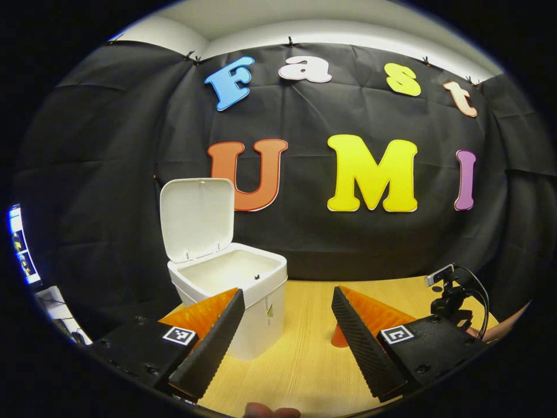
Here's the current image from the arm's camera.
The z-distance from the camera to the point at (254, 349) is 11.8 inches.
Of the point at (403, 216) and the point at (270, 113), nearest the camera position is the point at (403, 216).
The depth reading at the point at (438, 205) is 20.0 inches.
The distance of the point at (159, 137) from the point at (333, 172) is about 30.3 inches.
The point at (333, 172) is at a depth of 23.7 inches.
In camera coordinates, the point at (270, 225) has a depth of 26.5 inches.
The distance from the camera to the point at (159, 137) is 26.1 inches.
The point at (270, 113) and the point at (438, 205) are 30.4 inches apart.
